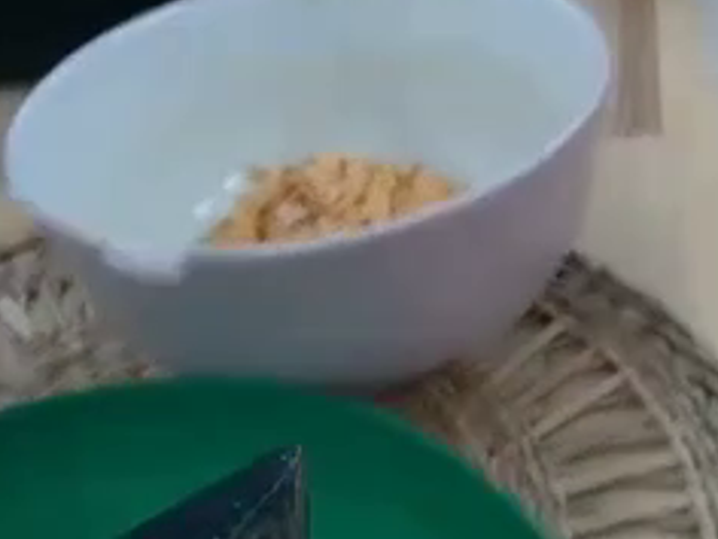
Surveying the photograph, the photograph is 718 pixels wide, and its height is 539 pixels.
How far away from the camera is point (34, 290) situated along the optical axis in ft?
1.332

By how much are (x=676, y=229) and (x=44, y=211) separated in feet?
0.755

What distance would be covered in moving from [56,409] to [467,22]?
195 millimetres

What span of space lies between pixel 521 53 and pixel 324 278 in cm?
14.3

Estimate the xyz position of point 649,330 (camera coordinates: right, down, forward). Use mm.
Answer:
(98, 20, 323)

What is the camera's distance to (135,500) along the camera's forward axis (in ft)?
0.927

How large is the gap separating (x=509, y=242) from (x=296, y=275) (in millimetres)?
57

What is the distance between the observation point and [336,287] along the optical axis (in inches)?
9.72

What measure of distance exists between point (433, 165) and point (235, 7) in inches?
3.68

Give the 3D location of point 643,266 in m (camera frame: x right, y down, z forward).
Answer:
(0.107, -0.001, 0.361)

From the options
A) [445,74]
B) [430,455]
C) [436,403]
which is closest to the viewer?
[430,455]

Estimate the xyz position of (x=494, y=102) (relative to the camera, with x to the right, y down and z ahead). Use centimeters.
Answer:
(5.0, -6.1, 35.8)

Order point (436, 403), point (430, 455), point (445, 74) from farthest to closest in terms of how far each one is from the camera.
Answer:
point (445, 74) → point (436, 403) → point (430, 455)

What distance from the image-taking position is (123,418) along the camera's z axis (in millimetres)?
285

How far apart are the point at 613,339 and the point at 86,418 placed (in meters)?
0.166

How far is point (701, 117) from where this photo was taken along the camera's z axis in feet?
1.431

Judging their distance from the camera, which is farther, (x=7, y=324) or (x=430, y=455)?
(x=7, y=324)

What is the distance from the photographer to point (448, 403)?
31.5cm

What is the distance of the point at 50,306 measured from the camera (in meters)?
0.398

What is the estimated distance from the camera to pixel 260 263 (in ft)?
0.789

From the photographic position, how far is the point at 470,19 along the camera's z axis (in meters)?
0.362

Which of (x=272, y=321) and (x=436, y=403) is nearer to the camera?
(x=272, y=321)

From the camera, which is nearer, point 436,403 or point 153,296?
point 153,296
